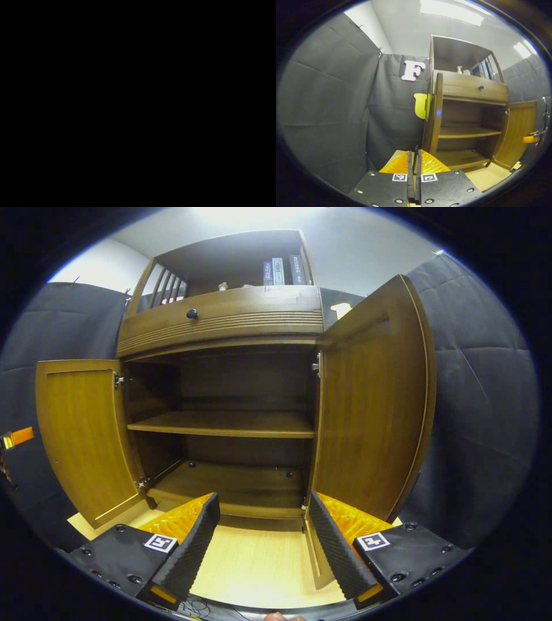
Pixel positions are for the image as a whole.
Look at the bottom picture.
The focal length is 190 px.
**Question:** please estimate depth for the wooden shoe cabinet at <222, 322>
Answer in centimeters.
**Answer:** Roughly 30.0 centimeters.

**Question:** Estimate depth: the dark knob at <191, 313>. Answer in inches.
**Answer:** Maybe 11.5 inches.

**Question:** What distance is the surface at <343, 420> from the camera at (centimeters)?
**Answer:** Approximately 23.7 centimeters.

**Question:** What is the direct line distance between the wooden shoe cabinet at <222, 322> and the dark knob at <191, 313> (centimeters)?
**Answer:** ~7.7 centimeters

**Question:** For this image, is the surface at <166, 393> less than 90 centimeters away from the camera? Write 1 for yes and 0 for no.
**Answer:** 1

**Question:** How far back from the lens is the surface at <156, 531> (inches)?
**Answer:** Roughly 2.7 inches.

